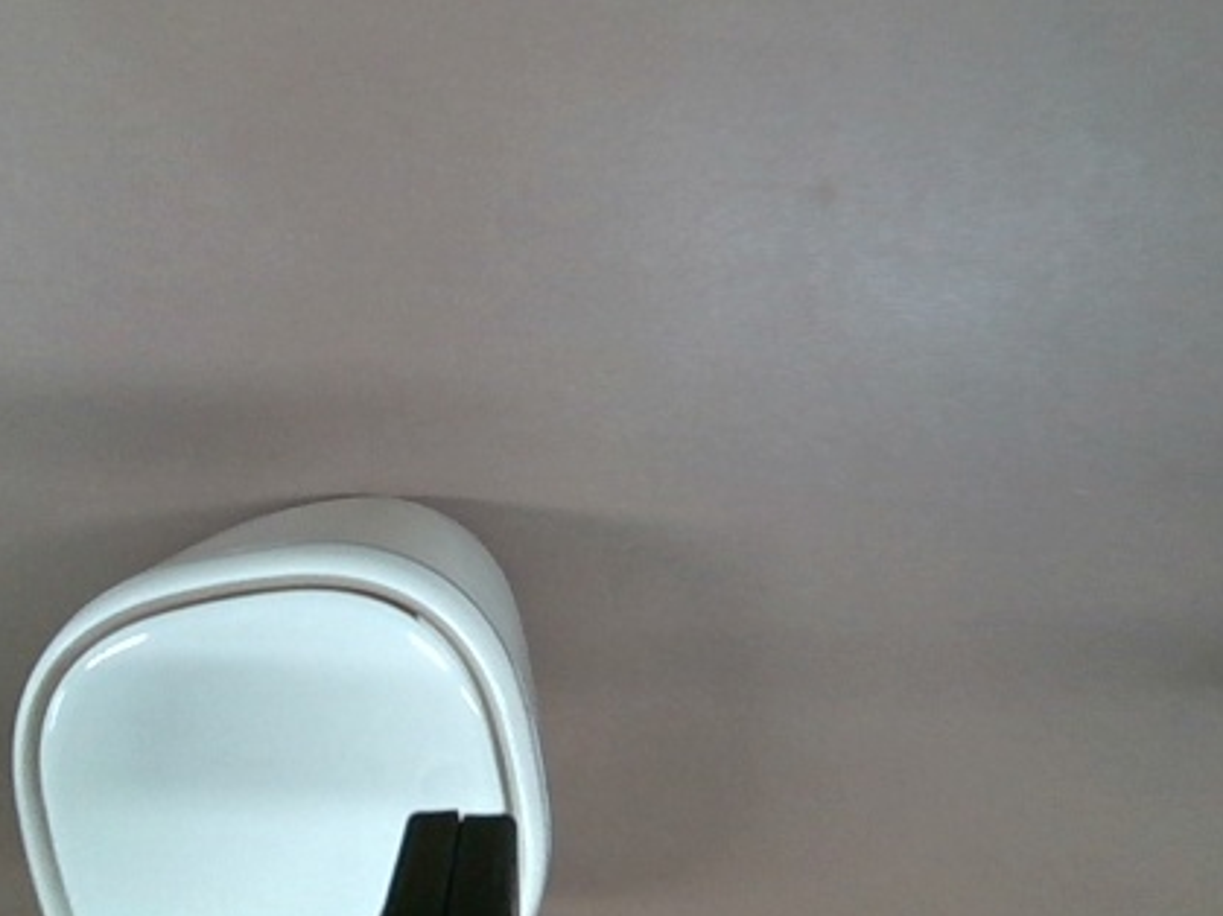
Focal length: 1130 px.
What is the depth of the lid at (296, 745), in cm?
28.5
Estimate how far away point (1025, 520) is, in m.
0.403
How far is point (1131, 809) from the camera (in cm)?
42.0
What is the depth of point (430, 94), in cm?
37.9
